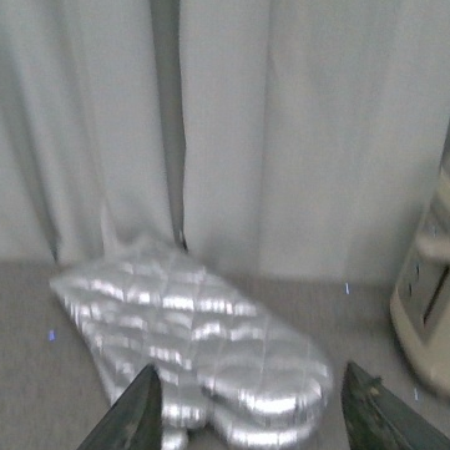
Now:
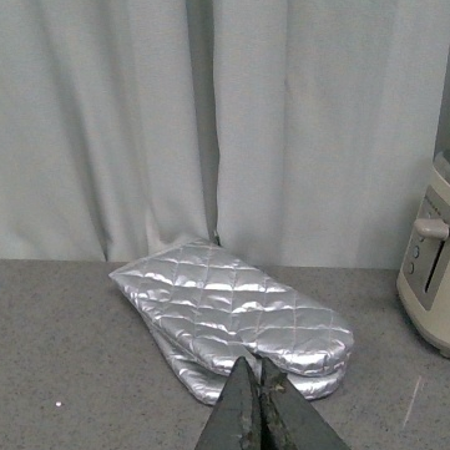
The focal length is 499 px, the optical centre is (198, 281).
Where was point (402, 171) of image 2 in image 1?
[402, 172]
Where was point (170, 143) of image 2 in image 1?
[126, 128]
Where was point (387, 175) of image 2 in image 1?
[385, 176]
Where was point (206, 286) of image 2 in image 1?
[163, 303]
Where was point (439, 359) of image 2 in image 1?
[435, 406]
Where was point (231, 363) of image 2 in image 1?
[177, 411]
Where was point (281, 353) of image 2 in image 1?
[242, 396]
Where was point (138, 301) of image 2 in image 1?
[79, 320]
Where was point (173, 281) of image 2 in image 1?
[125, 294]
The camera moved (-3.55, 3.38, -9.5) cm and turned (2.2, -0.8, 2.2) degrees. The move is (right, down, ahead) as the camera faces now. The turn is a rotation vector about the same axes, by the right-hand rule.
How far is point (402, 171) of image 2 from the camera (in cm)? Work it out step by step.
In image 1: (402, 172)
Lens distortion: small
Without the rotation = (402, 172) rotated by (-2.2, 0.8, -2.2) degrees = (405, 184)
Parallax in y = 184 - 171 = 13 px
Pixels from centre = 184 - 281 = -97 px
Depth = (focal length × move down - pixels from centre × move ahead) / parallax = (499 × 3.38 - (-97) × (-9.5)) / 13 = (1686.62 - 921.5) / 13 = 765.12 / 13 = 58.9 cm
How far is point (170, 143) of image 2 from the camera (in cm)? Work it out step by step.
In image 1: (126, 128)
Lens distortion: small
Without the rotation = (126, 128) rotated by (-2.2, 0.8, -2.2) degrees = (128, 152)
Parallax in x = 128 - 170 = -42 px
Pixels from centre = 128 - 198 = -70 px
Depth = (focal length × move right - pixels from centre × move ahead) / parallax = (499 × (-3.55) - (-70) × (-9.5)) / (-42) = (-1771.45 - 665) / (-42) = -2436.45 / (-42) = 58.0 cm
